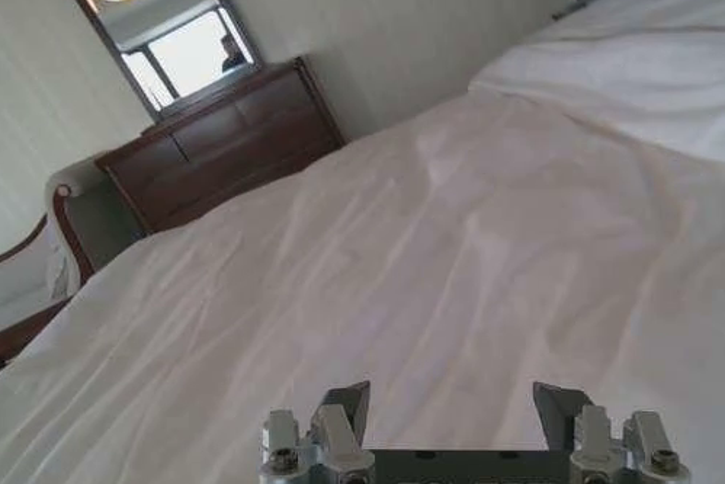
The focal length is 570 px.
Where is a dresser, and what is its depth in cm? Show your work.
Location: (266, 127)
Edge pixels: (124, 197), (321, 99)
Apparent span = √((321 − 124)² + (197 − 99)²) = 220 px
Physical span ≈ 112.1 cm
Distance from the camera = focal length × physical span / apparent span = 570 × 112.1 / 220 = 290.4 cm
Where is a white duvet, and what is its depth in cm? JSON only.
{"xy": [647, 218], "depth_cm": 52.5}
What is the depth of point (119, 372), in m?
0.747
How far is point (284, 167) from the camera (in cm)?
291.6
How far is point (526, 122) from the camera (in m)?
0.932
